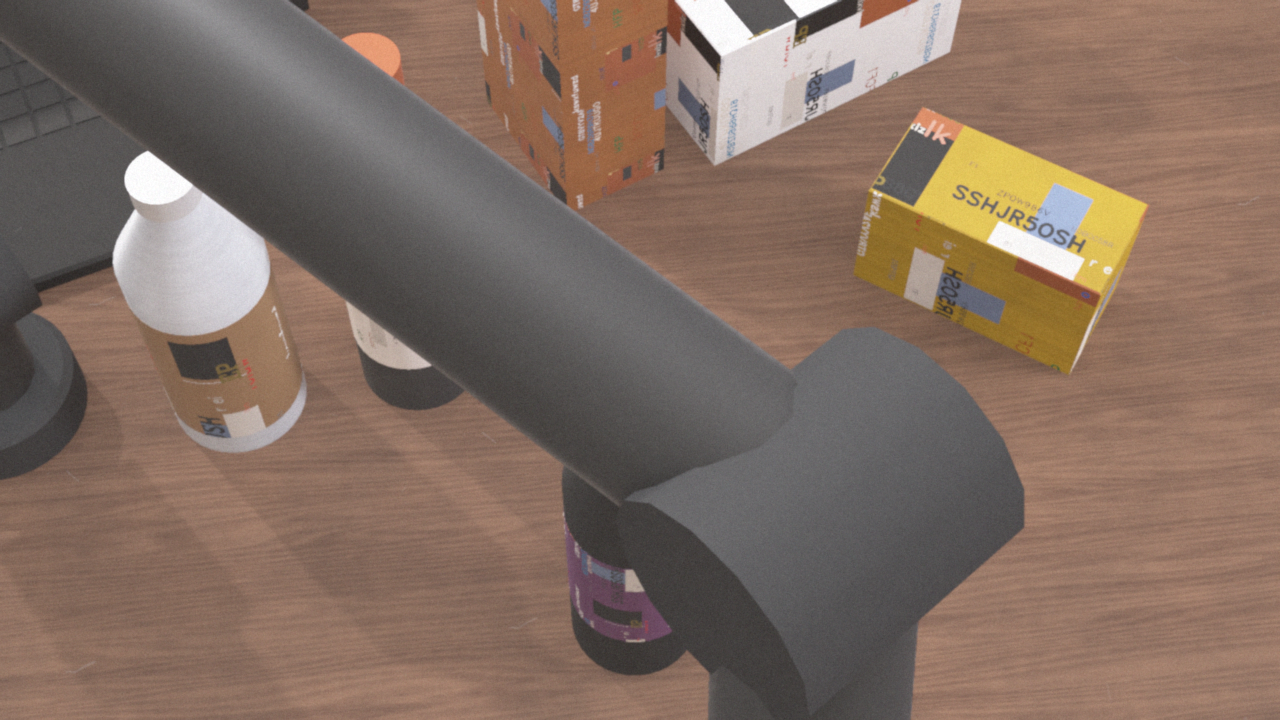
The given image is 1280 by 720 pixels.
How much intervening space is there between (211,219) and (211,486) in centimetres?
16.5

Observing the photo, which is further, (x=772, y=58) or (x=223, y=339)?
(x=772, y=58)

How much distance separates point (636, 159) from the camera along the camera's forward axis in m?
0.97

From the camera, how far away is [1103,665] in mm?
835

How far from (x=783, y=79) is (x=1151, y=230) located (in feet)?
0.71

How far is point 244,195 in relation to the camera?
417 millimetres

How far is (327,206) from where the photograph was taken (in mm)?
408

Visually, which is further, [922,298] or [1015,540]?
[922,298]

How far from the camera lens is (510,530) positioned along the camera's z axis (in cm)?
87.2

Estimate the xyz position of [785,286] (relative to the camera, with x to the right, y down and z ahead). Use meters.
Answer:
(0.077, -0.039, 0.948)

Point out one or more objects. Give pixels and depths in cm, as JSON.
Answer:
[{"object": "box", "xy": [996, 239], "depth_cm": 87.2}]

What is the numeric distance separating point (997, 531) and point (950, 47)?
66.7 centimetres

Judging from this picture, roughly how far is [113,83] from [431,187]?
0.08 m

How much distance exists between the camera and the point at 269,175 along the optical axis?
41.1 centimetres

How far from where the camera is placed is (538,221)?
41.0cm

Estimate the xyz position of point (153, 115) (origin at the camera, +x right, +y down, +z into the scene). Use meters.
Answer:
(-0.114, -0.057, 0.417)

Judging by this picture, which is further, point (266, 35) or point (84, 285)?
point (84, 285)

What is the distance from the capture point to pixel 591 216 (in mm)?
972
